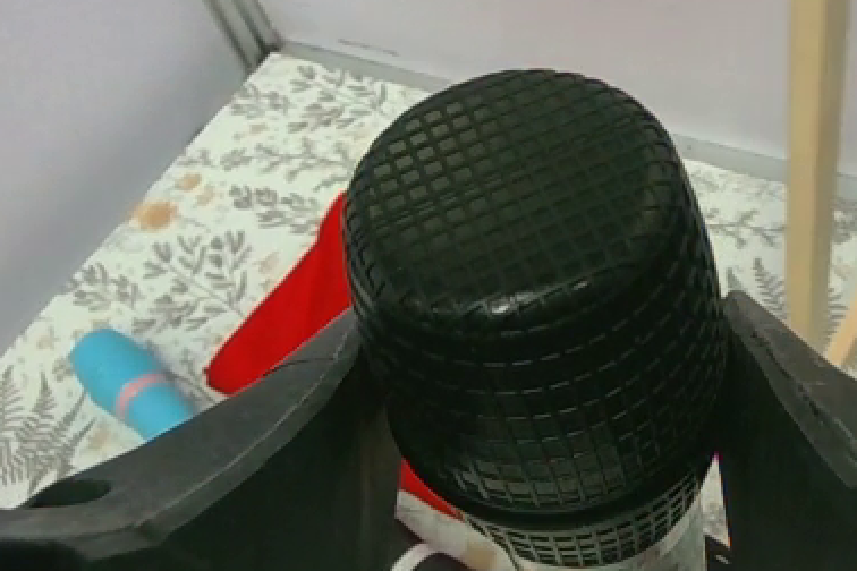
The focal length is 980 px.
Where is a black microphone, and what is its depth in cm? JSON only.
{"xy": [531, 268], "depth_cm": 9.8}
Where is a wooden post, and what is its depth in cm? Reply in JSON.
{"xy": [812, 155], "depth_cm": 36.0}
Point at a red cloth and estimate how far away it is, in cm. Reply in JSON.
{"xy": [304, 302], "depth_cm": 66.1}
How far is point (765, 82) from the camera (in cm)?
65.1
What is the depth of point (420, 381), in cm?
10.5
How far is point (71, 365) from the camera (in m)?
0.651
